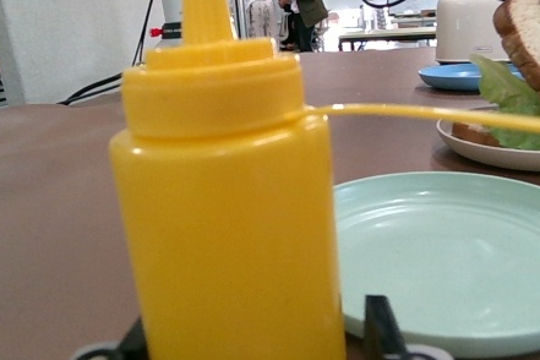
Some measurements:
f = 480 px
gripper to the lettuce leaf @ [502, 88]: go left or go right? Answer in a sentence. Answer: To center on the lettuce leaf @ [502, 88], the arm must translate right.
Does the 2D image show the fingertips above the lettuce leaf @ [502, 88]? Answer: No.
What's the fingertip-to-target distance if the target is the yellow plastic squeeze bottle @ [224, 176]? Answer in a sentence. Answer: Right now, the yellow plastic squeeze bottle @ [224, 176] is 9.4 centimetres from the gripper tips.
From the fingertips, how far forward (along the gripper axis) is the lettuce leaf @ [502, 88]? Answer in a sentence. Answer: Moving straight along its axis, the tool tip reaches the level of the lettuce leaf @ [502, 88] after 31.9 centimetres.
